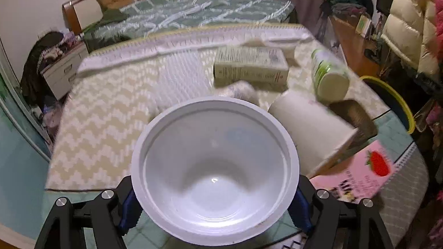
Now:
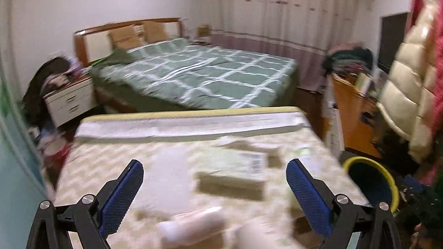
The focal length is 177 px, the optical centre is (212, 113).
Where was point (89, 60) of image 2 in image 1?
[82, 26]
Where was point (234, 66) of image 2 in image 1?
[230, 8]
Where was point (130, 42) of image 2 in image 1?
[120, 1]
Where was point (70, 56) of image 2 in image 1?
[62, 28]
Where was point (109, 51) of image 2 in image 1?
[100, 14]
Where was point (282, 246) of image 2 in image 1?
[331, 115]
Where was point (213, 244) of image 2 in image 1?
hidden
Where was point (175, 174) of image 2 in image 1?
[189, 71]
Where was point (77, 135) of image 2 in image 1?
[78, 72]
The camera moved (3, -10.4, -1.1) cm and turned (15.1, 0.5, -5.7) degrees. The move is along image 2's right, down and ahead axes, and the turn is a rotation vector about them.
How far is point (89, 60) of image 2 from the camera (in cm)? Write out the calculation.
In image 1: (82, 26)
Lens distortion: too large to triangulate
Depth ≈ 176.0 cm
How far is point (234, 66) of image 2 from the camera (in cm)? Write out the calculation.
In image 1: (230, 8)
Lens distortion: too large to triangulate
Depth ≈ 164.7 cm
